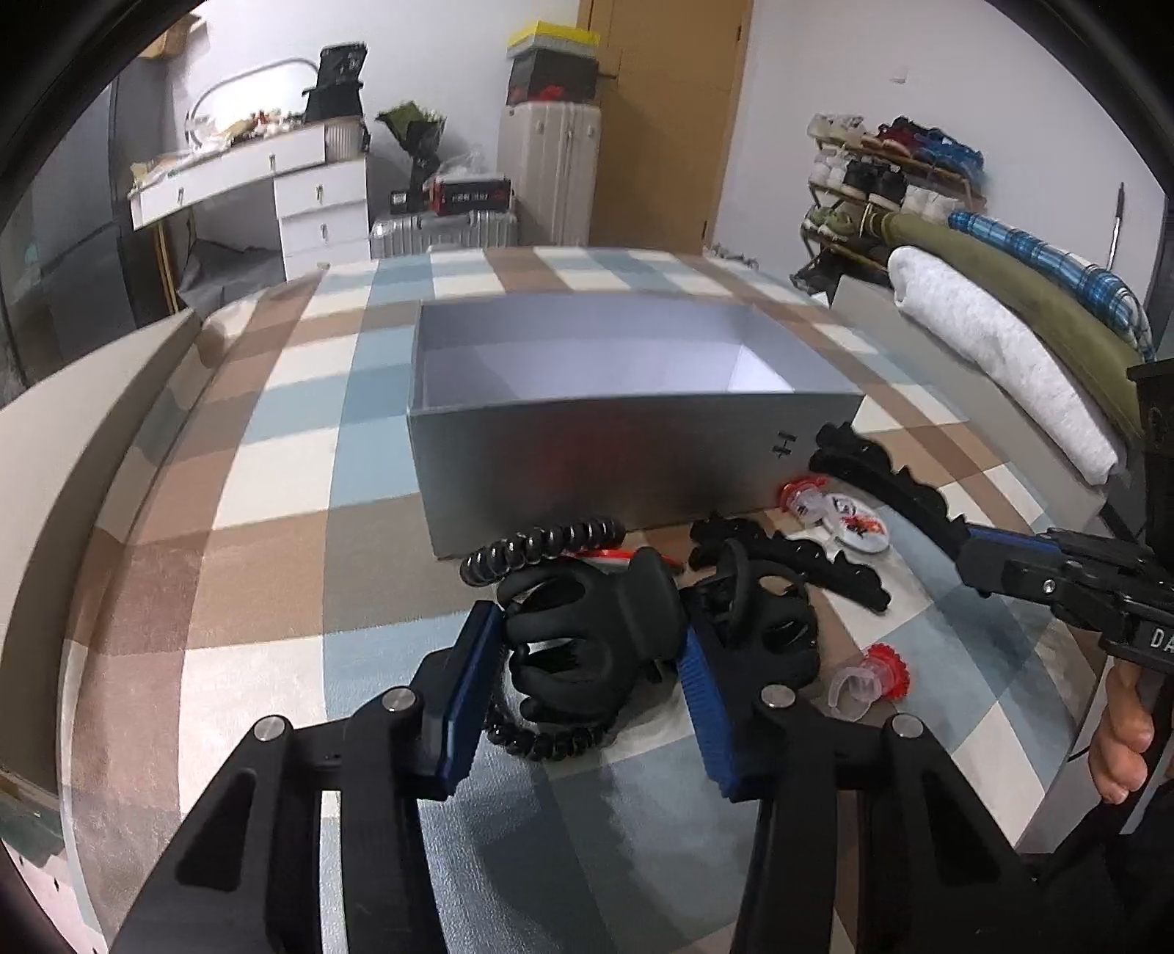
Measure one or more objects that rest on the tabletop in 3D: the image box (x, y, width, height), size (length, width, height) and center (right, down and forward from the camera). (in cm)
- black spiral hair tie: [459, 517, 167, 70]; [4.9, 1.0, 4.2]; [-1.3, 3.2, 13.7] cm

